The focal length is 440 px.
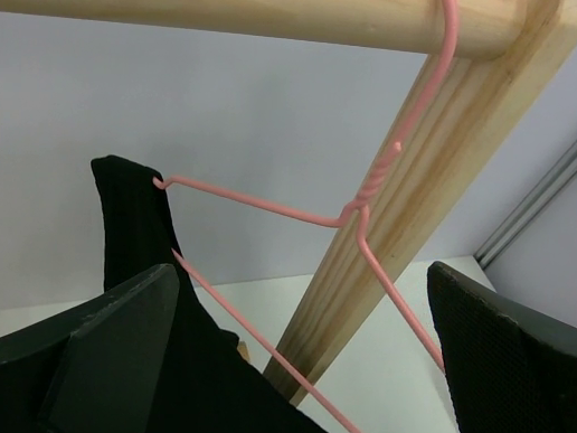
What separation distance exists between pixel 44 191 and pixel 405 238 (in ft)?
1.343

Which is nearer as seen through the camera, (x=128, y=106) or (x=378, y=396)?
(x=128, y=106)

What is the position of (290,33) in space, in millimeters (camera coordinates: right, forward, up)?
(0, 123, 52)

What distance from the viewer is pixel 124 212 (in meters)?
0.305

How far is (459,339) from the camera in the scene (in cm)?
11.6

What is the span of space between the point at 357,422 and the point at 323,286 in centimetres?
41.1

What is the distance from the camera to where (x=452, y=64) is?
170 millimetres

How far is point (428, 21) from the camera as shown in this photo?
130 millimetres

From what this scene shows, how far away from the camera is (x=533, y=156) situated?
0.685 meters

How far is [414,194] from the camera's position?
0.199 m

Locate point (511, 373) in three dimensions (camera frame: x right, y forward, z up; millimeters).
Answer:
(45, 87, -32)

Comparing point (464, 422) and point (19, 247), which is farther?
point (19, 247)

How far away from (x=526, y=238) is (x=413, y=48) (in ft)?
2.627

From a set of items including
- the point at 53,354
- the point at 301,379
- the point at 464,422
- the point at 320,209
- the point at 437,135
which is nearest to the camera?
the point at 53,354

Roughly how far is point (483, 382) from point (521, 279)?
2.771 feet

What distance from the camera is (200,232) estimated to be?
590 mm

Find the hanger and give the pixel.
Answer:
[267, 208]

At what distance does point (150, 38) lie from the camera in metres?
0.375
